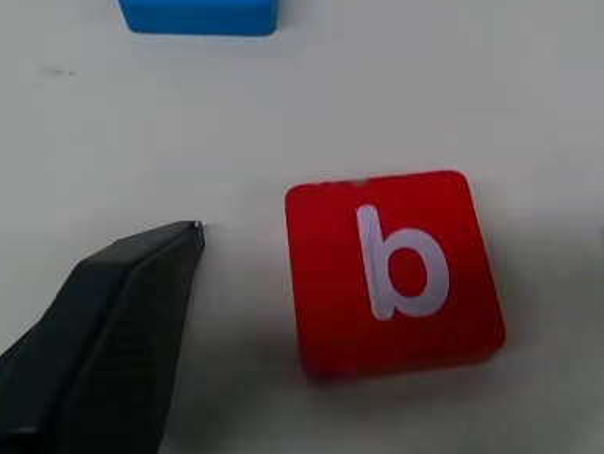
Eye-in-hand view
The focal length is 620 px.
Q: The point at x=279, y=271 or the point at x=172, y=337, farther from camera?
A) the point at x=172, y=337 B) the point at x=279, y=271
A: B) the point at x=279, y=271
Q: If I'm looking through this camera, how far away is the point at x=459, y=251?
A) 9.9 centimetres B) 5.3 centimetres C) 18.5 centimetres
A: A) 9.9 centimetres
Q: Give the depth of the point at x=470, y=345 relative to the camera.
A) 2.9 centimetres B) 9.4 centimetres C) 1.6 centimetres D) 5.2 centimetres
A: B) 9.4 centimetres
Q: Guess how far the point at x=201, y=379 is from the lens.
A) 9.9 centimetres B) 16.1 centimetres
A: A) 9.9 centimetres
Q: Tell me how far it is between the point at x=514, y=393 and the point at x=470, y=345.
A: 1.2 centimetres
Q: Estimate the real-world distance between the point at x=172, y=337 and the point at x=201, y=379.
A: 1.6 centimetres
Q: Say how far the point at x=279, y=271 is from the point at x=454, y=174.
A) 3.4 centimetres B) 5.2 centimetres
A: A) 3.4 centimetres
